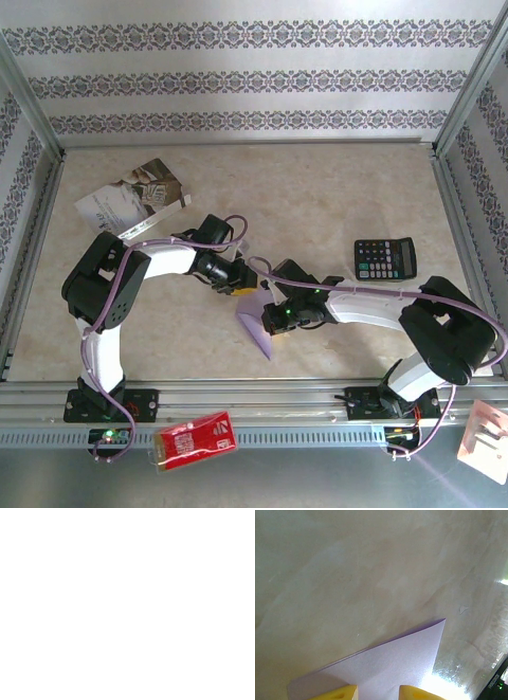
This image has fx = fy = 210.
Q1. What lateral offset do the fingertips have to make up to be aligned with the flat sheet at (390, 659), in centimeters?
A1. Right by 0.6 cm.

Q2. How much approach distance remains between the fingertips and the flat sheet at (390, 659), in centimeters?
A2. 1.7 cm.

